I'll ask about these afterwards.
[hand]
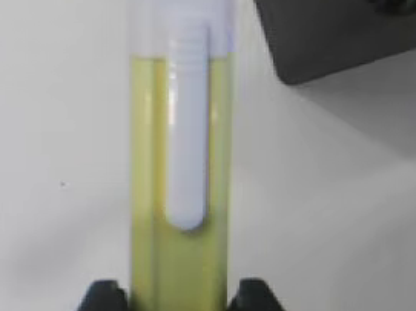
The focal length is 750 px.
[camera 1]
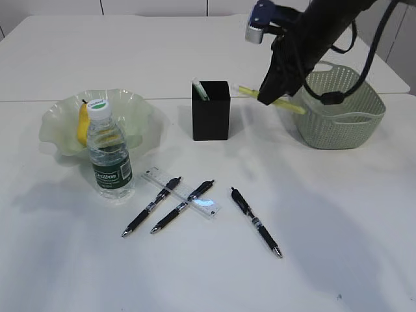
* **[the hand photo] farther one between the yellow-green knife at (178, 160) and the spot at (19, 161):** The spot at (19, 161).
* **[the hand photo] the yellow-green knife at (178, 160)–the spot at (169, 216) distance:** 0.8cm.
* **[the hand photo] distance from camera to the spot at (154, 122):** 10.7cm.
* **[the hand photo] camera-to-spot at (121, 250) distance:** 27.0cm.
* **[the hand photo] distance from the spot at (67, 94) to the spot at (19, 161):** 3.0cm.
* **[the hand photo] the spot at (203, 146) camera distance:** 10.7cm.
